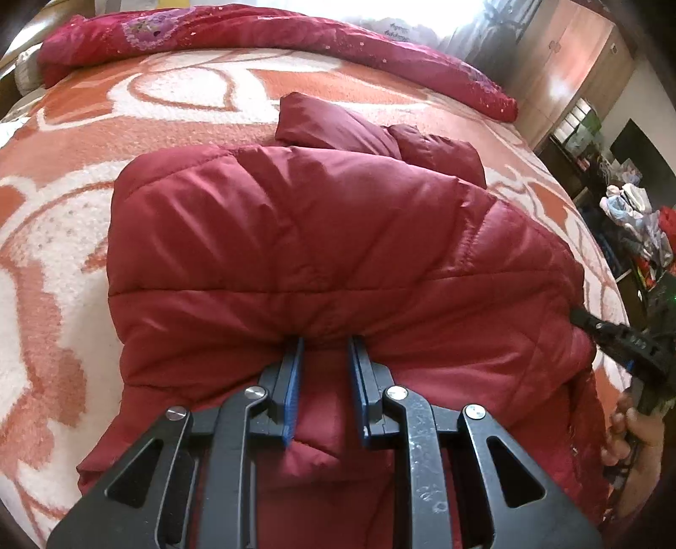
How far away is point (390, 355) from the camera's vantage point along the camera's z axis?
11.5 centimetres

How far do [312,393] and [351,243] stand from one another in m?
0.068

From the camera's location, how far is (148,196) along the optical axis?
0.093 m

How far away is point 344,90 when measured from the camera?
1.354 ft

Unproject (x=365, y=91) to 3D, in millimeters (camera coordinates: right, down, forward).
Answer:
(82, -383, 435)

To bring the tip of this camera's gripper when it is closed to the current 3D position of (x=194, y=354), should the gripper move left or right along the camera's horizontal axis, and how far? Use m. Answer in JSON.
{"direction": "left", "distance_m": 0.055}

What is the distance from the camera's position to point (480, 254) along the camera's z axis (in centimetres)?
11.3

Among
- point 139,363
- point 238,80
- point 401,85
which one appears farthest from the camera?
point 401,85

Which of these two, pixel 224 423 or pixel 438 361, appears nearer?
pixel 224 423

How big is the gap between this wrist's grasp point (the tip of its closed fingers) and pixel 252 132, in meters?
0.273

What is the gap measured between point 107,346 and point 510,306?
24.3 cm

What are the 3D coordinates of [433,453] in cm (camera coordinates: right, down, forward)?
(2.8, 4.6, 5.1)

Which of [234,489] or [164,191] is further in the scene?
[164,191]

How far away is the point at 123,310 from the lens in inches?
3.45

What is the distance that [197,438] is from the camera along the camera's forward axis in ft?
0.203

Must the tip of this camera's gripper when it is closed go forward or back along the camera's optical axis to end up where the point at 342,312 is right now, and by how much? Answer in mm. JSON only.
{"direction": "back", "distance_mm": 21}

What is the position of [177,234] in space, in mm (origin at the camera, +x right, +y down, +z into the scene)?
(-60, -17, 92)

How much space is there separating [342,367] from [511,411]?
0.097 meters

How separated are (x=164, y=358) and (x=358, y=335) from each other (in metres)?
0.086

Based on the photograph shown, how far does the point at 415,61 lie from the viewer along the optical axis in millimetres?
555

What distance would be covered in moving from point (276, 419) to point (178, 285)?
64 mm

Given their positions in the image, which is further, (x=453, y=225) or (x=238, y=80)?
(x=238, y=80)

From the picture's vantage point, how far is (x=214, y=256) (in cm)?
9.7

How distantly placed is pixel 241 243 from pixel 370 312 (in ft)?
0.200

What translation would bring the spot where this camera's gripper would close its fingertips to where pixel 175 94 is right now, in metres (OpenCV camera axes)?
(-0.249, -0.337, 0.167)

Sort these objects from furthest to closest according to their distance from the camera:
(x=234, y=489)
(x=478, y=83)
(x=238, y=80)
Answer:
1. (x=478, y=83)
2. (x=238, y=80)
3. (x=234, y=489)

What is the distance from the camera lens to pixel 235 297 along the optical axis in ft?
0.331
